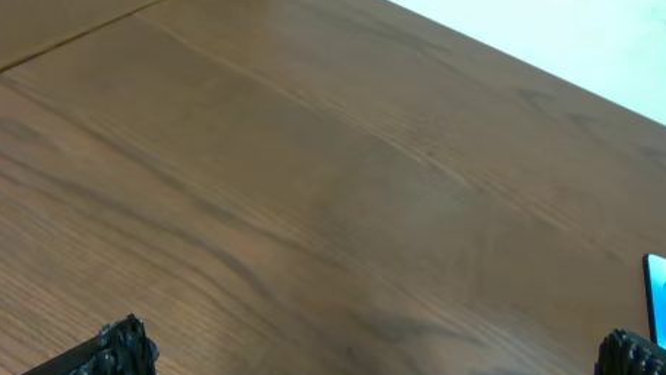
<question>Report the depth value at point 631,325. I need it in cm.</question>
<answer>45.0 cm.</answer>
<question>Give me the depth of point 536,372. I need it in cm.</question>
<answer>40.1 cm.</answer>
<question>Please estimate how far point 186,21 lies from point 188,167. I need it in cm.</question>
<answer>27.9 cm.</answer>
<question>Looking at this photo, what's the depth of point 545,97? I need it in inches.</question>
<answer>27.8 in.</answer>
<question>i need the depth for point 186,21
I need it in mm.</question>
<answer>672 mm.</answer>
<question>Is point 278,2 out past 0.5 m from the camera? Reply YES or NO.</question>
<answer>YES.</answer>
